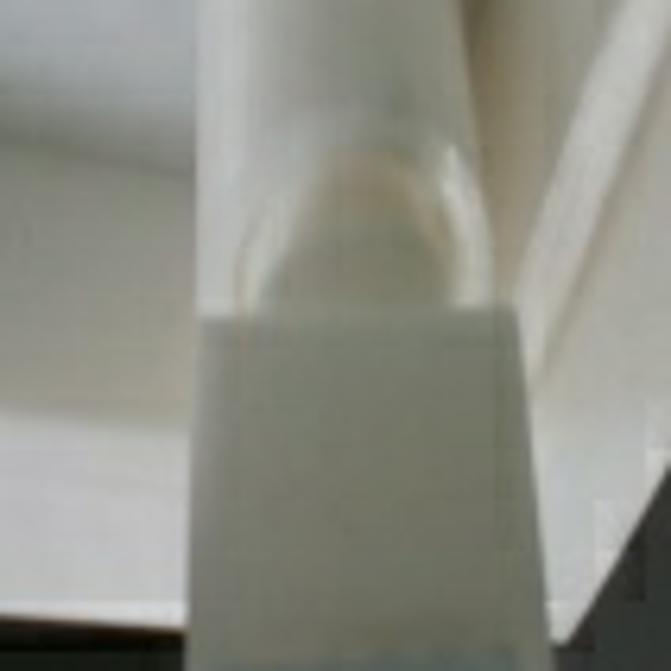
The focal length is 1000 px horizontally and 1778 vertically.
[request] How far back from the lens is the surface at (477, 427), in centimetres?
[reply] About 8.1 cm
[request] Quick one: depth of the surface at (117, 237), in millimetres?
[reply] About 134 mm
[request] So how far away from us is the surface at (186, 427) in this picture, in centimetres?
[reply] About 12.6 cm
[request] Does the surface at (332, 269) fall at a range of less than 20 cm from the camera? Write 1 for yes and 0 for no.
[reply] 1
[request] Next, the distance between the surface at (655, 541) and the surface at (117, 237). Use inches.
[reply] About 4.6 in
